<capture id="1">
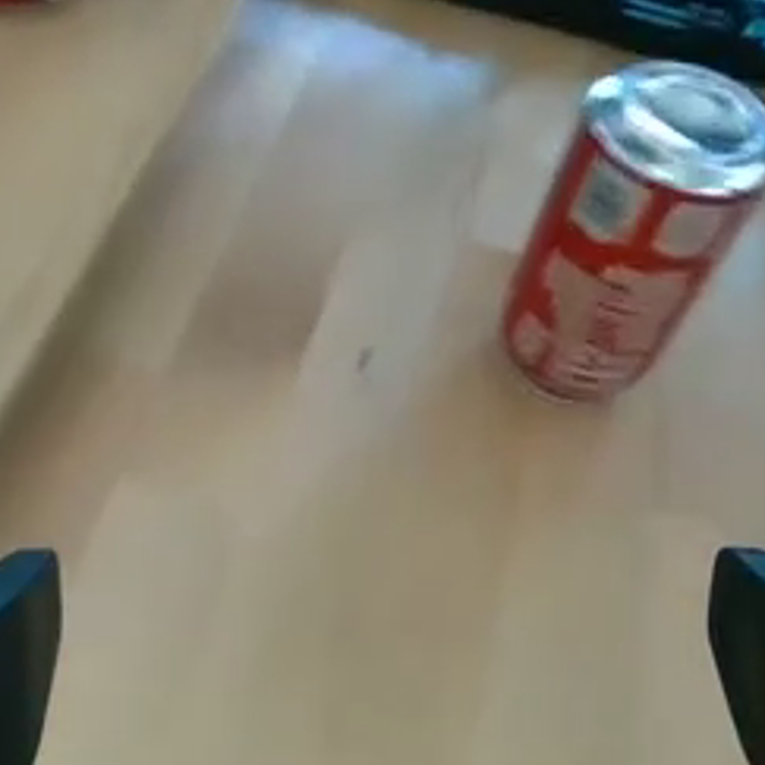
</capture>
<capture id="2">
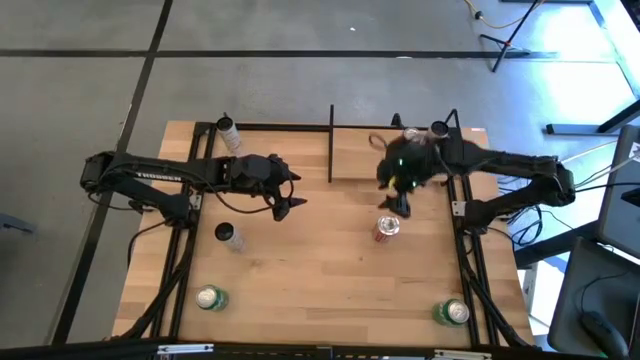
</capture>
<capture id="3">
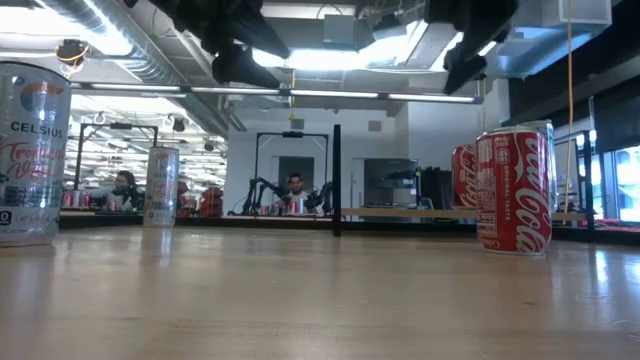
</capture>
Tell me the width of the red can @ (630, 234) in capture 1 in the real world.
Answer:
0.060 m
